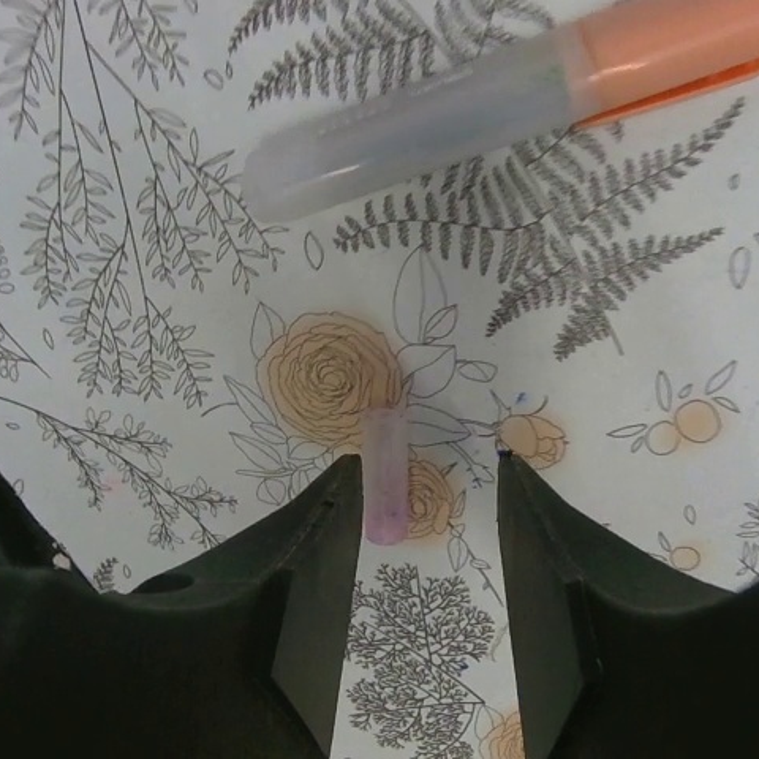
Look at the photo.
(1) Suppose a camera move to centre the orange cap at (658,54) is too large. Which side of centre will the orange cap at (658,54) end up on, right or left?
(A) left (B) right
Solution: A
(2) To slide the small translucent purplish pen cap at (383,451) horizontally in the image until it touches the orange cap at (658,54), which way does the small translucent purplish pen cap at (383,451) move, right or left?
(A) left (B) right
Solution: B
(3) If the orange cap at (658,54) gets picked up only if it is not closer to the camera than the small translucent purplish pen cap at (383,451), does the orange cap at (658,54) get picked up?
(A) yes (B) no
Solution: B
